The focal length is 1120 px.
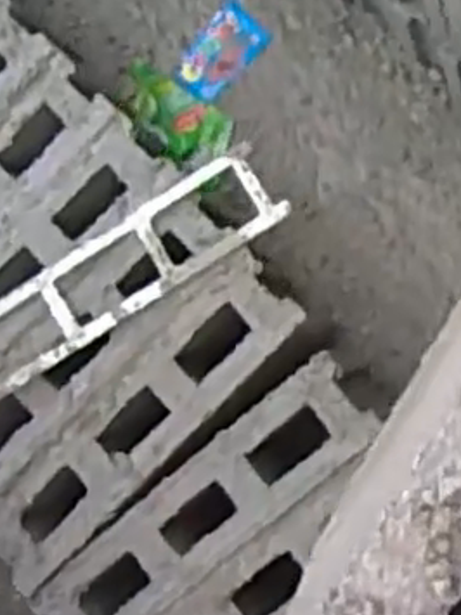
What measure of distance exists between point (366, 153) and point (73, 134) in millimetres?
384

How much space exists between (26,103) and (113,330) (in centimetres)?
26.3

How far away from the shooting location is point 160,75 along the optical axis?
56.59 inches

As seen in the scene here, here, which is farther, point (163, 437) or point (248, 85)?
point (248, 85)

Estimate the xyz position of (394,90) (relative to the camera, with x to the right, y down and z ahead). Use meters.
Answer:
(0.202, -0.267, 1.367)

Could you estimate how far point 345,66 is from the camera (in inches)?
54.81

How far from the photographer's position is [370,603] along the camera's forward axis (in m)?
0.29

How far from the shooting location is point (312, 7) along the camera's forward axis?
140.6 cm

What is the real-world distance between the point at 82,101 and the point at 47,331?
24.3 centimetres

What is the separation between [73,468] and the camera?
114.8 cm

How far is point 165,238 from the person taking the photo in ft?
3.75

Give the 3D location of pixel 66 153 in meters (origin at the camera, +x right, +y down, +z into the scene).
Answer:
(-0.169, -0.160, 1.189)

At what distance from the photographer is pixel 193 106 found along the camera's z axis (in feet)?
4.68

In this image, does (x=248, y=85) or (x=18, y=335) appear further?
(x=248, y=85)

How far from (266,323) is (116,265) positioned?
0.17m

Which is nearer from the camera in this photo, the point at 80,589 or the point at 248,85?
the point at 80,589

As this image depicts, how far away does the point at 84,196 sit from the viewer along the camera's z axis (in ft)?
3.84

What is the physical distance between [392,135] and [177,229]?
1.202 feet

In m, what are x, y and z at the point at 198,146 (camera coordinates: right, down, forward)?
(-0.039, -0.202, 1.418)

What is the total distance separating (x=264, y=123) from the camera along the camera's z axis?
1.41m

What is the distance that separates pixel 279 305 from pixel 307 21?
0.47 meters
